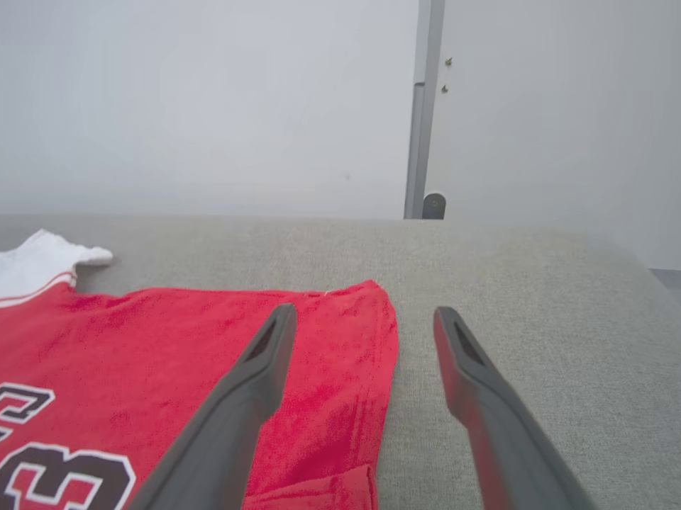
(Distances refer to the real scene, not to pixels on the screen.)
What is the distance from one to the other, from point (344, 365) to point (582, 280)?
0.25 metres

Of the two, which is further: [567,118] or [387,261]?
[567,118]

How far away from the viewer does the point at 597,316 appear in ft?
0.93

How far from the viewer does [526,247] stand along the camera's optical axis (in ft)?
1.19

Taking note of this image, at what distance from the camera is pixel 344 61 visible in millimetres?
502

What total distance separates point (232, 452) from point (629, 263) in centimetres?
42.9

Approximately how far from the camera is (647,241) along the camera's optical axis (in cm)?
70.6

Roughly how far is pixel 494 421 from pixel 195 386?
8.74 inches

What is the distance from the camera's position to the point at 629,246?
2.355 feet

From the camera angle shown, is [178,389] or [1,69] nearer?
[178,389]

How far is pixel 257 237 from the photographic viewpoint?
15.03 inches

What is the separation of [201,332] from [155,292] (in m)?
0.07

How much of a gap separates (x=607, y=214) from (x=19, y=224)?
0.97m

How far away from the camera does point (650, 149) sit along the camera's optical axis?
59.8 centimetres

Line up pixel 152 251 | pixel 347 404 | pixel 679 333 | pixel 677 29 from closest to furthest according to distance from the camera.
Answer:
pixel 347 404, pixel 679 333, pixel 152 251, pixel 677 29

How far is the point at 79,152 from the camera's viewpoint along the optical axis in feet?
2.15

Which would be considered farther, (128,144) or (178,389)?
(128,144)

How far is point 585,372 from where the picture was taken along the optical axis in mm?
242

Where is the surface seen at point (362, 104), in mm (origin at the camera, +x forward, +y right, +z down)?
(536, 34, -230)

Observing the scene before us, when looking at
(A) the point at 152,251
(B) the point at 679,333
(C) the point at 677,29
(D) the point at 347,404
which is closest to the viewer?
(D) the point at 347,404

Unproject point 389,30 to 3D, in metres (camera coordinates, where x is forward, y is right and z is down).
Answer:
(0.470, 0.066, -0.305)

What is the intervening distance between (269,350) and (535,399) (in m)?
0.21

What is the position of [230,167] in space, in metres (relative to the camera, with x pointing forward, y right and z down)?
(0.634, -0.194, -0.155)
